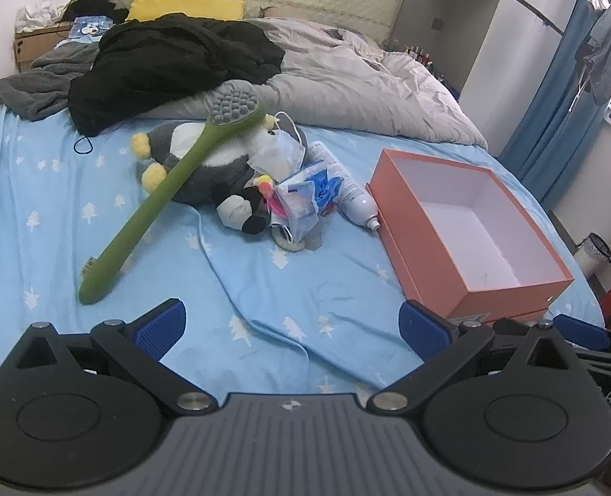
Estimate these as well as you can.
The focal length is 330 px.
Distance of the black garment at (x=169, y=62) from the lens? [mm] 598 mm
Distance of the grey duvet at (x=360, y=84) from the lens? [mm] 883 mm
Distance of the crumpled face mask at (x=278, y=152) from the lens? [mm] 546 mm
Distance of the orange box at (x=511, y=297) from the lens? [mm] 423 mm
Distance of the blue-and-white plastic packet at (x=311, y=193) from the lens? [mm] 501 mm
